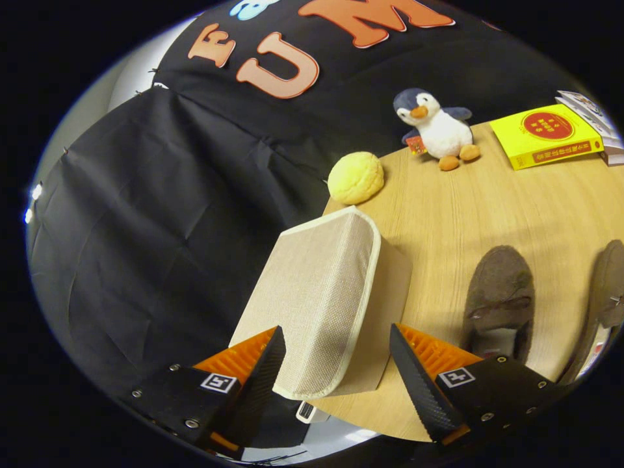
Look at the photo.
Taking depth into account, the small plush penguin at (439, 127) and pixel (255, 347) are 51 cm apart.
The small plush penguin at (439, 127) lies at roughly 34 cm from the camera.
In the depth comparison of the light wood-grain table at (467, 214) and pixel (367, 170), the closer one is the light wood-grain table at (467, 214).
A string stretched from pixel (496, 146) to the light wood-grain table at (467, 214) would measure 24 cm.
